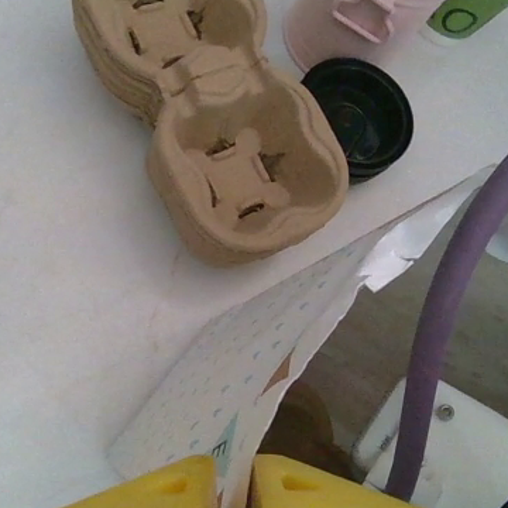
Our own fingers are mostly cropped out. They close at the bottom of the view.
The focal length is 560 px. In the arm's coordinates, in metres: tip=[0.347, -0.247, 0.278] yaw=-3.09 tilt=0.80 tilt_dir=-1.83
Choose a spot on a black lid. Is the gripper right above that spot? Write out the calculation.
Black lid: pixel (367, 109)
Going straight down, the gripper lands at: (234, 483)
Offset right in the picture ≈ 0.176 m
Offset up in the picture ≈ 0.249 m
Picture right, in the arm's axes = (cos(yaw), sin(yaw)) = (cos(-3.09), sin(-3.09)) = (-0.999, -0.052)
Picture up, in the arm's axes = (-sin(yaw), cos(yaw)) = (0.052, -0.999)
Move = offset right × picture right + offset up × picture up = 0.176 × (-0.999, -0.052) + 0.249 × (0.052, -0.999) = (-0.163, -0.258) m
Target = tip + move = (0.347, -0.247) + (-0.163, -0.258) = (0.184, -0.505) m
Length of the move = √((-0.163)² + (-0.258)²) = 0.305 m
Lined up (within 0.02 m)? 0.305 ≥ 0.02, so no
